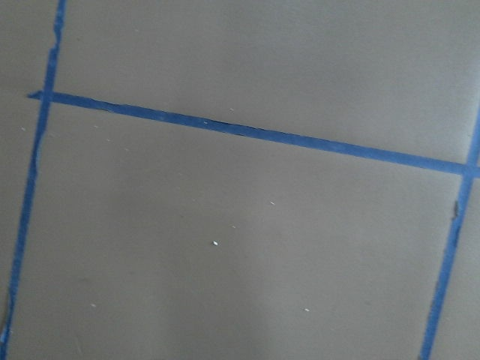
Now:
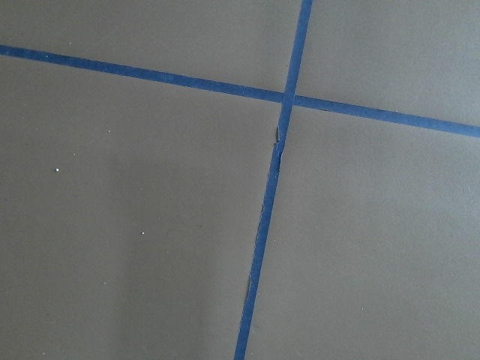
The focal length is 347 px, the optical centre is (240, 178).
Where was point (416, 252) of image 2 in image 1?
out of view
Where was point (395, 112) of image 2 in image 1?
out of view
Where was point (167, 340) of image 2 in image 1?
out of view
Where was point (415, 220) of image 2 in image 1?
out of view
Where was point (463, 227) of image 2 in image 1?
out of view
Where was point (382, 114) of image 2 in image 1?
out of view
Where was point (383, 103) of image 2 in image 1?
out of view
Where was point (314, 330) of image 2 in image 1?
out of view
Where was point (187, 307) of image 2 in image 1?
out of view
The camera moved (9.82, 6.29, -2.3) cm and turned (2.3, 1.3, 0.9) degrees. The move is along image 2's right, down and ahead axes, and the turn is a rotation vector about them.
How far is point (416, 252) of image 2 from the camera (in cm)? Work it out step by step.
Same point in image 1: out of view, so can't triangulate
Depth ≈ 34.1 cm
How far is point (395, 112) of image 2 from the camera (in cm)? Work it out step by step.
Same point in image 1: out of view, so can't triangulate
Depth ≈ 33.9 cm
